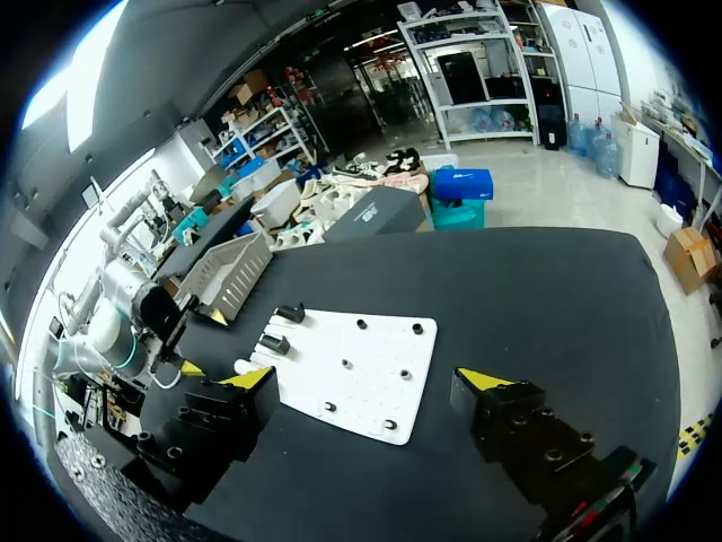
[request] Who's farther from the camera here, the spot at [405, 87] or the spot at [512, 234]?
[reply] the spot at [405, 87]
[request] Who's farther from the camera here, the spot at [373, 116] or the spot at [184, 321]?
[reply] the spot at [373, 116]
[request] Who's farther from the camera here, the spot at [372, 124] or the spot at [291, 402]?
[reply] the spot at [372, 124]
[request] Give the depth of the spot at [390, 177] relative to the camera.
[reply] 106.3 centimeters
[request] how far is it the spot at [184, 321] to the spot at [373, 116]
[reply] 465.6 centimeters
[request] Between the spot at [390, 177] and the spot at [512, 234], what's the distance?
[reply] 85.3 centimeters
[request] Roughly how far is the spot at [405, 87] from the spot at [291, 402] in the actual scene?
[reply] 443.7 centimeters
